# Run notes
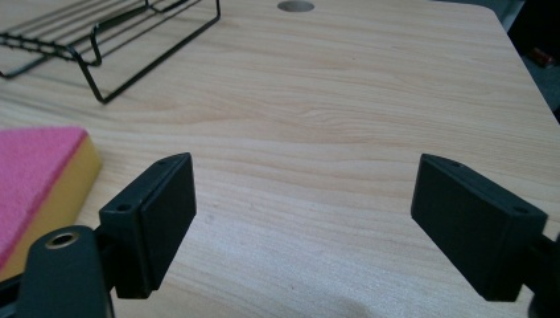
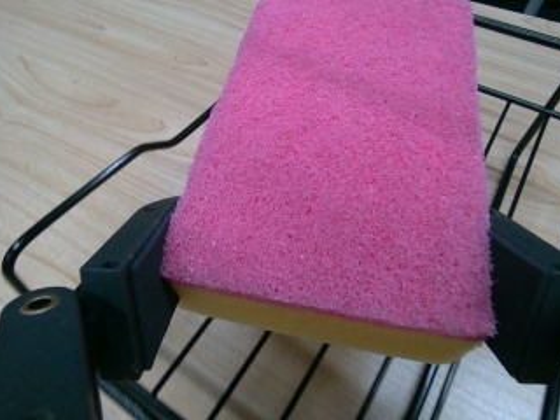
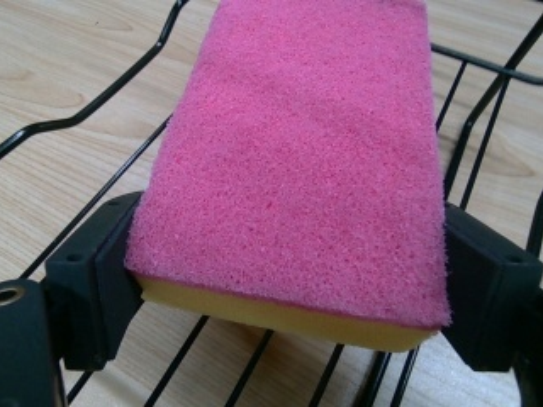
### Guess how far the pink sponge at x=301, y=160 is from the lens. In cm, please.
8.8 centimetres

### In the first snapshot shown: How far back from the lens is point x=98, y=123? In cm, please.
20.7 centimetres

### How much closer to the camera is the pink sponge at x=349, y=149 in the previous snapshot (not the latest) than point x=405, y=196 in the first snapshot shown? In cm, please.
7.6 centimetres

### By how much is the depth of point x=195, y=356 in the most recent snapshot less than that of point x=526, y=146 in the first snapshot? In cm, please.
7.0 centimetres

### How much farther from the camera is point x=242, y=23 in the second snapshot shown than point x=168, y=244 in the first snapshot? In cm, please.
21.3 centimetres

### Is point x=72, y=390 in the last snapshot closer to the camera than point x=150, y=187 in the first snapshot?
Nope

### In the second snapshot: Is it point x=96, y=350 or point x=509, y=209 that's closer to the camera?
Point x=96, y=350

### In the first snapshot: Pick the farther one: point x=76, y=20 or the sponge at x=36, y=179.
Point x=76, y=20

